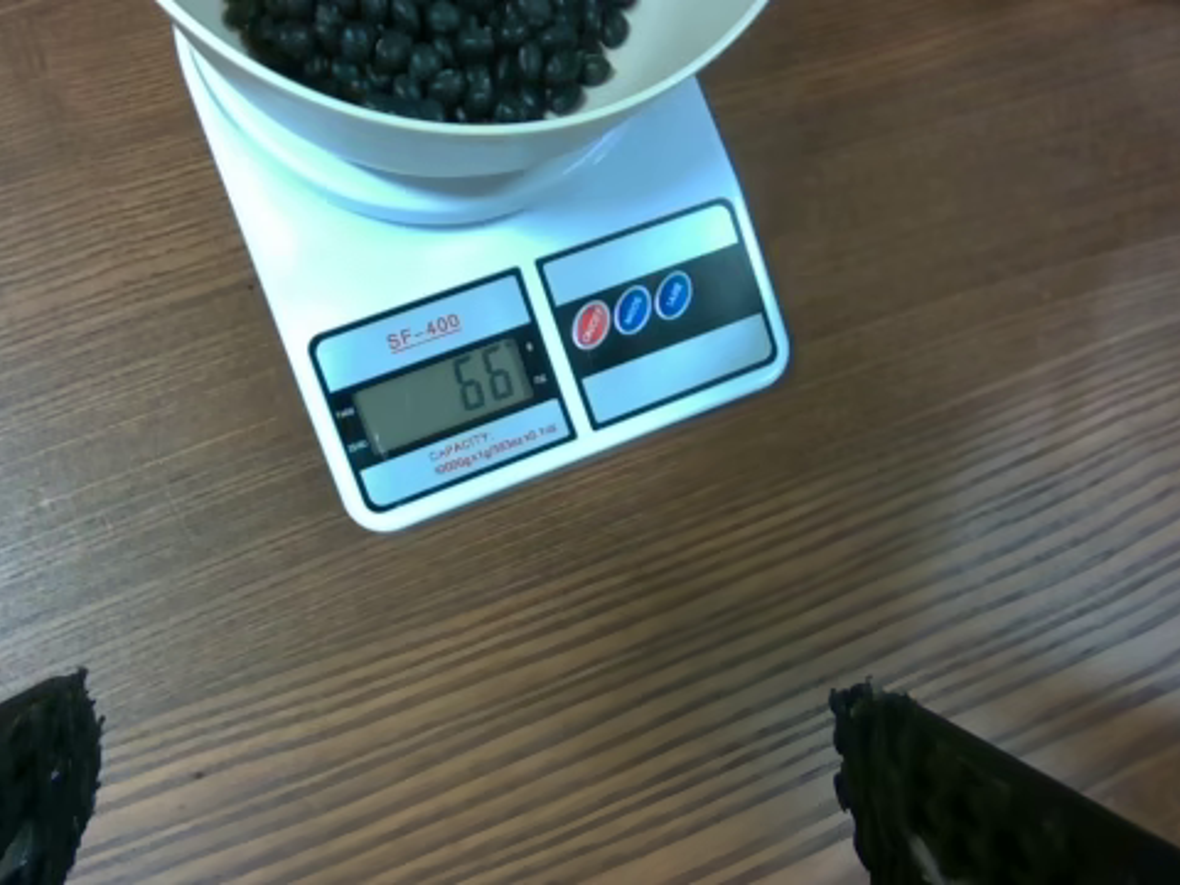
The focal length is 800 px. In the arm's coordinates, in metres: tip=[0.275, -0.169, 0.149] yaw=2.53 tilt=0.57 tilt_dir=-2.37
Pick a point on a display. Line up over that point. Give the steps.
Display: pixel (470, 384)
Spot straight below the gripper: (421, 599)
Offset right in the image ≈ 0.012 m
Offset up in the image ≈ 0.066 m
Image right, in the arm's axes = (cos(yaw), sin(yaw)) = (cos(2.53), sin(2.53)) = (-0.819, 0.574)
Image up, in the arm's axes = (-sin(yaw), cos(yaw)) = (-0.574, -0.819)
Move = offset right * image right + offset up * image up = 0.012 * (-0.819, 0.574) + 0.066 * (-0.574, -0.819) = (-0.048, -0.047) m
New position = tip + move = (0.275, -0.169) + (-0.048, -0.047) = (0.227, -0.216) m
Length of the move = sqrt((-0.048)^2 + (-0.047)^2) = 0.067 m
Lined up already (within 0.02 m)? 0.067 >= 0.02, so no
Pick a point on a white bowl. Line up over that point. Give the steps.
White bowl: pixel (399, 143)
Spot straight below the gripper: (421, 599)
Offset right in the image ≈ -0.011 m
Offset up in the image ≈ 0.105 m
Image right, in the arm's axes = (cos(yaw), sin(yaw)) = (cos(2.53), sin(2.53)) = (-0.819, 0.574)
Image up, in the arm's axes = (-sin(yaw), cos(yaw)) = (-0.574, -0.819)
Move = offset right * image right + offset up * image up = -0.011 * (-0.819, 0.574) + 0.105 * (-0.574, -0.819) = (-0.051, -0.092) m
New position = tip + move = (0.275, -0.169) + (-0.051, -0.092) = (0.224, -0.261) m
Length of the move = sqrt((-0.051)^2 + (-0.092)^2) = 0.105 m
Lined up already (within 0.02 m)? 0.105 >= 0.02, so no
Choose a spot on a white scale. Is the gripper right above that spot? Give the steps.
White scale: pixel (524, 315)
Spot straight below the gripper: (421, 599)
Offset right in the image ≈ 0.028 m
Offset up in the image ≈ 0.087 m
Image right, in the arm's axes = (cos(yaw), sin(yaw)) = (cos(2.53), sin(2.53)) = (-0.819, 0.574)
Image up, in the arm's axes = (-sin(yaw), cos(yaw)) = (-0.574, -0.819)
Move = offset right * image right + offset up * image up = 0.028 * (-0.819, 0.574) + 0.087 * (-0.574, -0.819) = (-0.073, -0.055) m
New position = tip + move = (0.275, -0.169) + (-0.073, -0.055) = (0.202, -0.224) m
Length of the move = sqrt((-0.073)^2 + (-0.055)^2) = 0.091 m
Lined up (within 0.02 m)? 0.091 >= 0.02, so no
